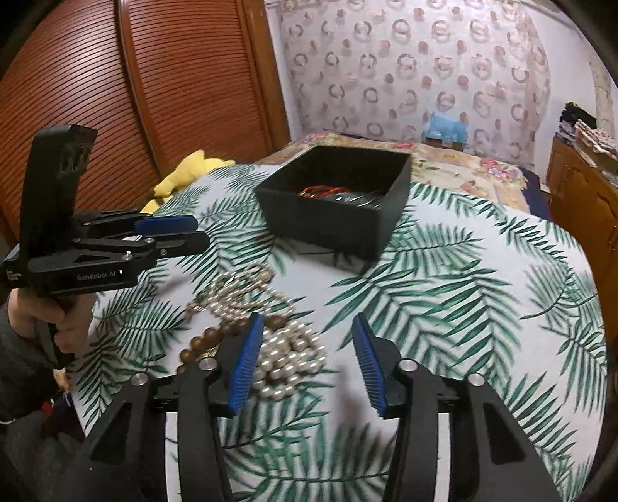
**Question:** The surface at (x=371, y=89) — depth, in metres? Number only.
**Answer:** 1.573

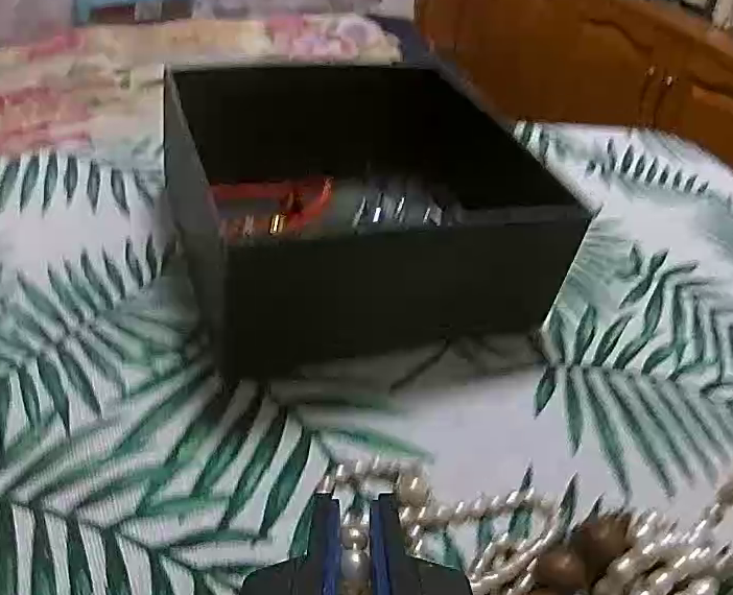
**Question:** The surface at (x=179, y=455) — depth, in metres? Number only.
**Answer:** 0.178

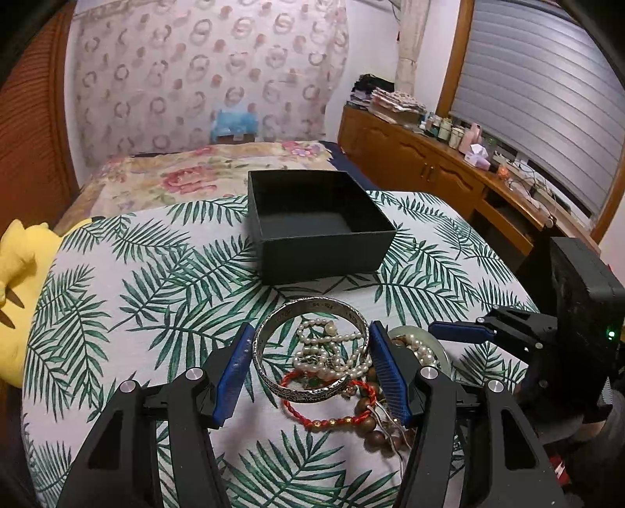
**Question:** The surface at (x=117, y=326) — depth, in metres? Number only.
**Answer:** 0.159

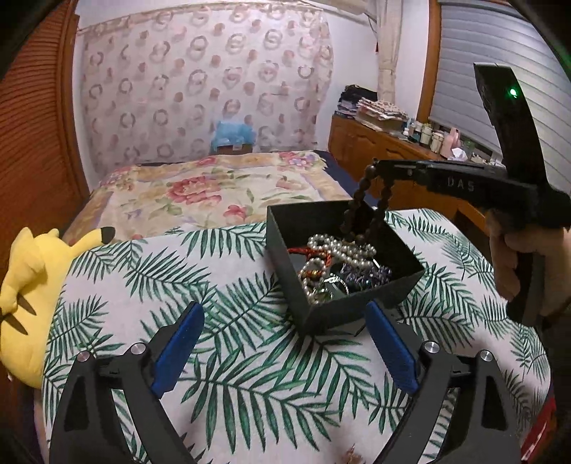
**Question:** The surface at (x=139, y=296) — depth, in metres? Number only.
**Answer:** 0.193

